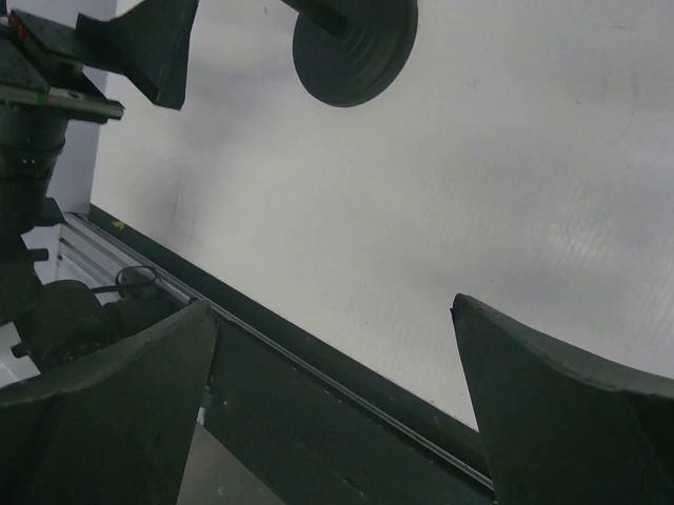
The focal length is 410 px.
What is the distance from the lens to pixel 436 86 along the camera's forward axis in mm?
294

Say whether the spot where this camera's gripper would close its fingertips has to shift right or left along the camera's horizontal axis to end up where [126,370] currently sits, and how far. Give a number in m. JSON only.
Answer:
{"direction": "left", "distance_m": 0.044}

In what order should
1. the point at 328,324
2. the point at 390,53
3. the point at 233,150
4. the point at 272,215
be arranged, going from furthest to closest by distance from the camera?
1. the point at 233,150
2. the point at 272,215
3. the point at 328,324
4. the point at 390,53

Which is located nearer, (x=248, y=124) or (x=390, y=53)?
(x=390, y=53)

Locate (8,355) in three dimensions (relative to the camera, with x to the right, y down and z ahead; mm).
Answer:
(-274, 81, 338)

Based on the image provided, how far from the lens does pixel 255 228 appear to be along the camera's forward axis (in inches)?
15.89

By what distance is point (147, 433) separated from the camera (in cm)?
9.6

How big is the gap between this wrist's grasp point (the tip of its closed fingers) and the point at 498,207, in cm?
17.1

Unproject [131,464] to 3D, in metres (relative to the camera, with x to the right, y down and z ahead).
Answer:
(-0.045, 0.045, 0.089)

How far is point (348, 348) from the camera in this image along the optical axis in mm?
344

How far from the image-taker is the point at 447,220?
293mm

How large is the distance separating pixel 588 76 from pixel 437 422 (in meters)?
0.250

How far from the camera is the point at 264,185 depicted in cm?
39.5

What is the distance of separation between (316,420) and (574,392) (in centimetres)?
31.6

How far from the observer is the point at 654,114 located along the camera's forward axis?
224mm

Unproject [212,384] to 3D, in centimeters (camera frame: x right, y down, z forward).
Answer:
(-13.6, 13.6, 44.0)

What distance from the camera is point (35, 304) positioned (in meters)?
0.363

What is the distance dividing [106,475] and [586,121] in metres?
0.281

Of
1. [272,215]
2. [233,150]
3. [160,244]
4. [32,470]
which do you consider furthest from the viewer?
[160,244]

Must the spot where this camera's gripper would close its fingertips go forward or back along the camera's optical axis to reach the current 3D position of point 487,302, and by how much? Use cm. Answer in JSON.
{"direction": "forward", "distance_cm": 12.9}

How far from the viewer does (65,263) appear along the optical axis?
2.132 feet

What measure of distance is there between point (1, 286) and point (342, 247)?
0.256m

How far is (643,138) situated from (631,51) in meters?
0.050

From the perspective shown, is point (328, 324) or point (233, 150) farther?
point (233, 150)

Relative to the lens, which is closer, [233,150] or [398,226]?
[398,226]

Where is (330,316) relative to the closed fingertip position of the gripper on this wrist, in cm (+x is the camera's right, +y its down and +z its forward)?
(-0.6, 3.2, 20.5)

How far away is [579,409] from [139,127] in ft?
1.879
